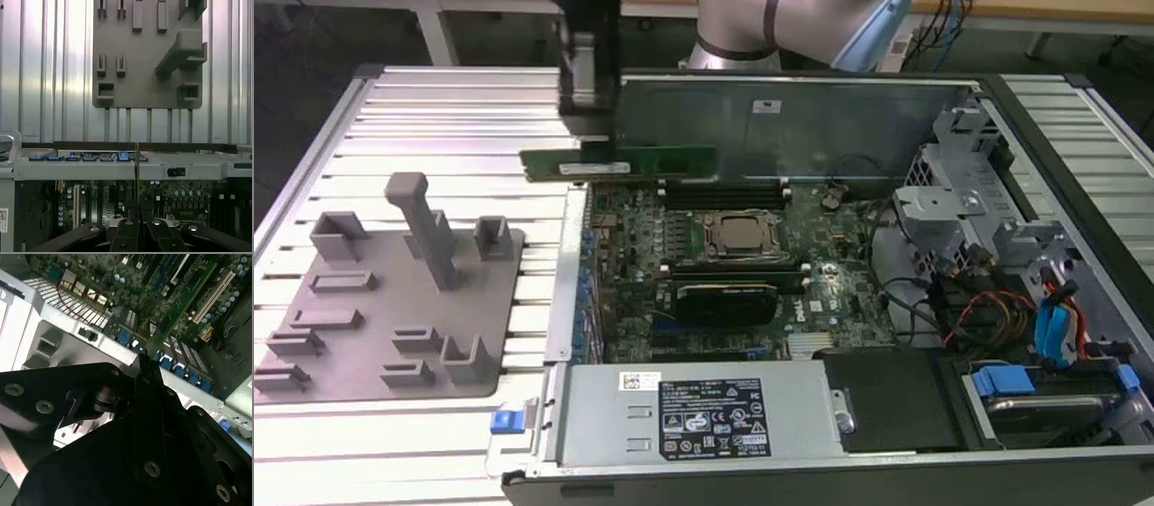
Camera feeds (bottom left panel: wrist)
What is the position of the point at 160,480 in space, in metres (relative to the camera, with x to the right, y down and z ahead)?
(0.011, 0.031, 0.063)

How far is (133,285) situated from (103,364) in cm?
24.5

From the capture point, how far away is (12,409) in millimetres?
69

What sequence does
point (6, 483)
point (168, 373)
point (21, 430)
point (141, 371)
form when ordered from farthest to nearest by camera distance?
point (6, 483), point (168, 373), point (141, 371), point (21, 430)

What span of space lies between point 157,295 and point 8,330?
28.5cm

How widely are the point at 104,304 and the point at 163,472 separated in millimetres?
302

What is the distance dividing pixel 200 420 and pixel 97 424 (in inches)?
15.65

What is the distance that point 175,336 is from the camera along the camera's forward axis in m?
0.357

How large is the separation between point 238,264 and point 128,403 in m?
0.301

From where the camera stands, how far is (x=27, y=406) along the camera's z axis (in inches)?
2.85

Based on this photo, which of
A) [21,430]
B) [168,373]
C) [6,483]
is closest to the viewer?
[21,430]

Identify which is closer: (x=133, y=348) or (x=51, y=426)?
(x=51, y=426)

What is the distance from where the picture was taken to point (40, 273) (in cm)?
29.9

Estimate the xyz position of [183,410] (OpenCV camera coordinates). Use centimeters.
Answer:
(3.2, 1.7, 11.6)

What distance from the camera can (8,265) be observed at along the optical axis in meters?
0.234

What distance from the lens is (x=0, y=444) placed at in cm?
7.3

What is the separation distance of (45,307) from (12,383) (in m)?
0.146

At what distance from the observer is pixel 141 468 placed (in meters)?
0.064

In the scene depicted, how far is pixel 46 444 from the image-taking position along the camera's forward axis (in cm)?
7.4

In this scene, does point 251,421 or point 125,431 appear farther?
point 251,421

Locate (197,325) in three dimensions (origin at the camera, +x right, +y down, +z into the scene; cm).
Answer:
(11.9, -9.1, 34.4)

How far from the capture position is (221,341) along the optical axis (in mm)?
292
